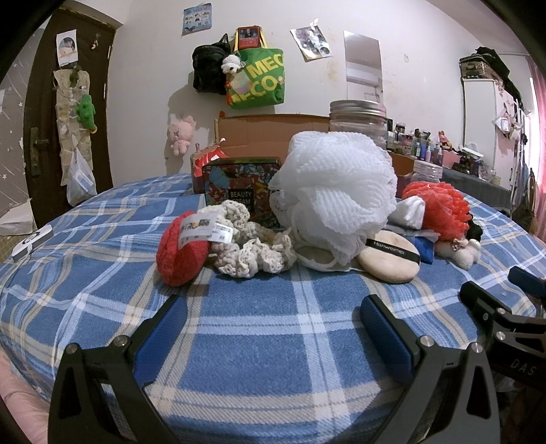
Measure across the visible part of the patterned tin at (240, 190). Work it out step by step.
Real size ≈ 5.9 cm
Edges: (204, 189), (270, 192)
Apparent size = √((270 - 204)² + (192 - 189)²) = 66 px
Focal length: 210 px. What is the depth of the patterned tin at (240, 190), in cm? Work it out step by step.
Depth = focal length · real size / apparent size = 210 · 5.9 / 66 = 18.8 cm
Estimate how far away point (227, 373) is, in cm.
7.4
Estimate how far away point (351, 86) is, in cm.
108.2
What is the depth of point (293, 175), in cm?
12.8
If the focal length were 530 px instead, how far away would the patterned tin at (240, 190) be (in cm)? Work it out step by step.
Depth = focal length · real size / apparent size = 530 · 5.9 / 66 = 47.4 cm
